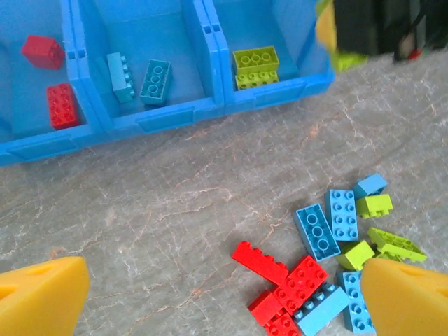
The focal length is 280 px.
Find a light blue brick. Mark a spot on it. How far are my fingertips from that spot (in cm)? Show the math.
Where the fingertips would meet: at (224, 270), depth ~ 9.4 cm
Light blue brick: at (339, 201), depth ~ 35.0 cm
Forward = object depth - fingertip depth = 35.0 - 9.4 = 25.6 cm
Right of the fingertips ~ 15.1 cm
Down from the fingertips ~ 0.7 cm
Distance = sqrt(forward**2 + right**2 + down**2) = sqrt(25.6**2 + 15.1**2 + 0.7**2) = 29.7 cm
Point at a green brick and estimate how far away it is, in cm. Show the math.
Pixel: (393, 244)
Opposite edges: (370, 237), (426, 256)
Span in pixels = sqrt((426 - 370)**2 + (256 - 237)**2) = 59 px
Physical span ~ 6.9 cm
Distance = focal length * physical span / span in pixels = 280 * 6.9 / 59 = 32.7 cm
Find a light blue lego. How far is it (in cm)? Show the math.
Pixel: (311, 224)
Opposite edges: (304, 208), (327, 257)
Span in pixels = sqrt((327 - 304)**2 + (257 - 208)**2) = 54 px
Physical span ~ 6.4 cm
Distance = focal length * physical span / span in pixels = 280 * 6.4 / 54 = 33.2 cm
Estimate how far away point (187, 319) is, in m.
0.318
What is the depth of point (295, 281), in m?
0.317
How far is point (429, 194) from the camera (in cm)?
37.6
